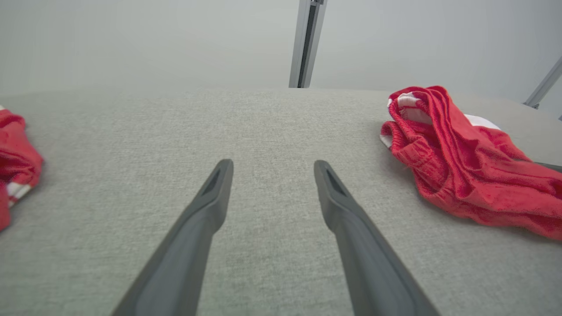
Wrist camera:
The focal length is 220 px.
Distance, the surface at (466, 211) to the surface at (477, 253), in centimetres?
2.9 cm
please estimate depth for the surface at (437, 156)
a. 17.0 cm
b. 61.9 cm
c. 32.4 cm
a. 17.0 cm
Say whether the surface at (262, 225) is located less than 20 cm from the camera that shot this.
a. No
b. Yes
b. Yes
